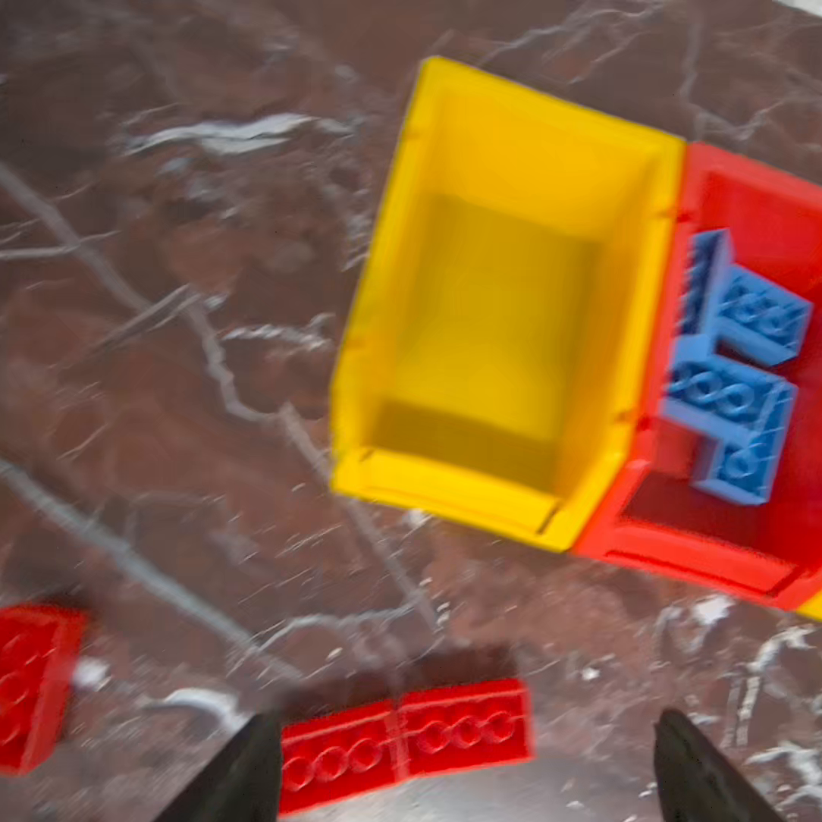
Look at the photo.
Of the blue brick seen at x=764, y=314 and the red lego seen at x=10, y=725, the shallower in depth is the red lego.
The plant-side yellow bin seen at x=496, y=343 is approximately 12 centimeters in width.
